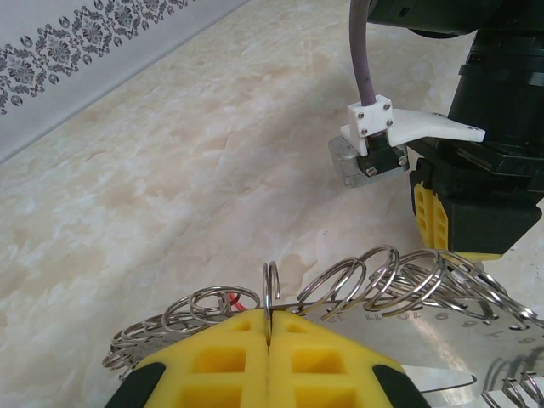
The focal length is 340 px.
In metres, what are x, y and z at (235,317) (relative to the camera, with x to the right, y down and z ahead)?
(-0.008, 0.028, 0.086)

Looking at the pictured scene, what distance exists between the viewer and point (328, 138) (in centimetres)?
37.8

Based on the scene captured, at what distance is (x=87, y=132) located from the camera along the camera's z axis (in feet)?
1.535

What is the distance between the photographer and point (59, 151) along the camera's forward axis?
449mm

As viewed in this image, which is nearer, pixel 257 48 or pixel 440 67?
pixel 440 67

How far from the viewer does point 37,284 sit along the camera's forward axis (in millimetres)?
318

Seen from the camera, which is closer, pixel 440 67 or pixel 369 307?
pixel 369 307

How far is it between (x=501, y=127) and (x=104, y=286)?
0.326 metres

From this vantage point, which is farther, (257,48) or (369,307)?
(257,48)

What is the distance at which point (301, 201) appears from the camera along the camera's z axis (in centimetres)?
32.8

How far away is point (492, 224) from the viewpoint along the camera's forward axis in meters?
0.206

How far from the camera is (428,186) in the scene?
233 millimetres

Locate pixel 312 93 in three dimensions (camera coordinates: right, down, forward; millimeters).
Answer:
(60, -149, 437)

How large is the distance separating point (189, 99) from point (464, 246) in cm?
39.5

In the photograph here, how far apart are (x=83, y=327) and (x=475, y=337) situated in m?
0.290

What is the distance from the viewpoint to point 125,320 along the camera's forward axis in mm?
280

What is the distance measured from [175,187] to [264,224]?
0.118 metres

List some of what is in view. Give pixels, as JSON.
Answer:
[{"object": "keyring", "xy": [399, 285]}]
